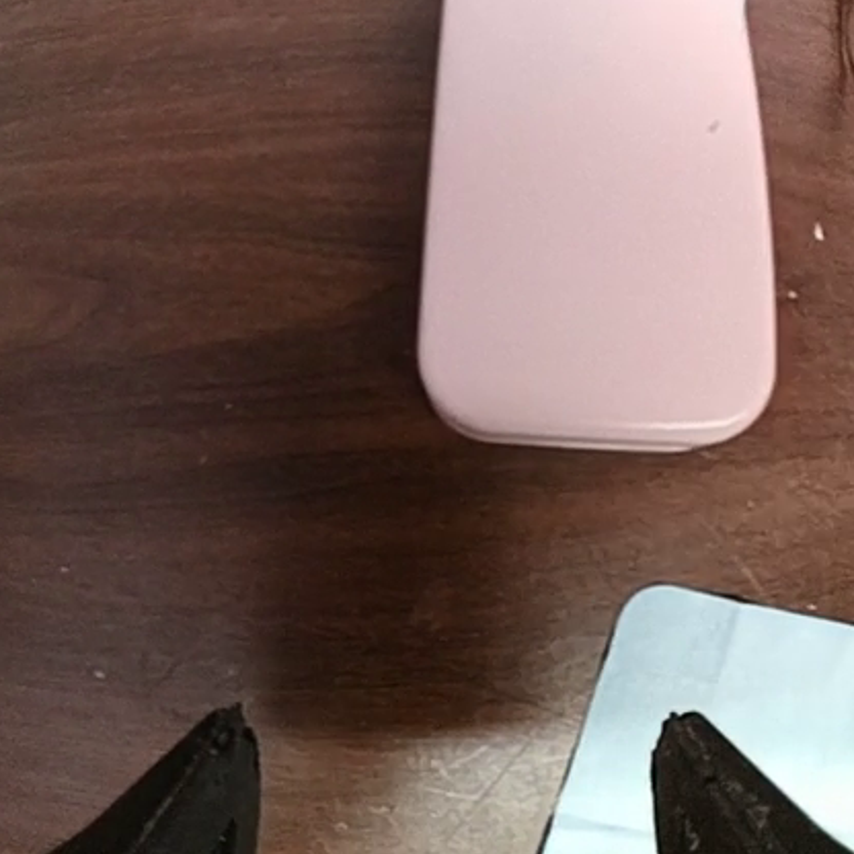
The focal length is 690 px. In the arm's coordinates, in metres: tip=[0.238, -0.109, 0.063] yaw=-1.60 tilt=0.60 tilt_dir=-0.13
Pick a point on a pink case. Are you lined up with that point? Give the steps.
Pink case: pixel (598, 276)
Where the gripper would land if lowered straight down: (438, 671)
Offset right in the image ≈ 0.028 m
Offset up in the image ≈ 0.080 m
Image right, in the arm's axes = (cos(yaw), sin(yaw)) = (cos(-1.60), sin(-1.60)) = (-0.029, -1.000)
Image up, in the arm's axes = (-sin(yaw), cos(yaw)) = (1.000, -0.029)
Move = offset right × image right + offset up × image up = 0.028 × (-0.029, -1.000) + 0.080 × (1.000, -0.029) = (0.079, -0.030) m
Target = tip + move = (0.238, -0.109) + (0.079, -0.030) = (0.317, -0.139) m
Distance to move = √(0.079² + (-0.030)²) = 0.085 m
Lined up (within 0.02 m)? 0.085 ≥ 0.02, so no
